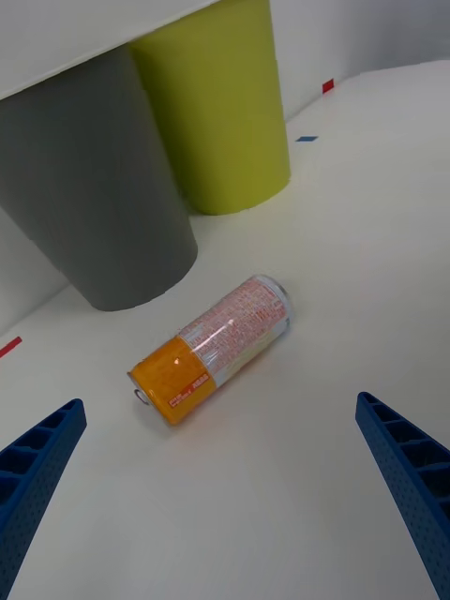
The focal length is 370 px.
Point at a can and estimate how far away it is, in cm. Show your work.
Pixel: (212, 349)
Edges: (146, 404), (282, 287)
Size in pixels = √((282 − 146)² + (404 − 287)²) = 179 px
Physical size ≈ 13.4 cm
Depth = focal length × physical size / size in pixels = 370 × 13.4 / 179 = 27.7 cm
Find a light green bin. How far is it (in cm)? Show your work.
Pixel: (219, 112)
Edges: (195, 13), (262, 202)
Size in pixels = √((262 − 195)² + (202 − 13)²) = 201 px
Physical size ≈ 22.5 cm
Depth = focal length × physical size / size in pixels = 370 × 22.5 / 201 = 41.4 cm
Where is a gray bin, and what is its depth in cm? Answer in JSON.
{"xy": [98, 188], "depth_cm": 33.3}
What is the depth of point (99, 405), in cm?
32.5
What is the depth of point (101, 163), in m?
0.323
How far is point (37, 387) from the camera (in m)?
0.374
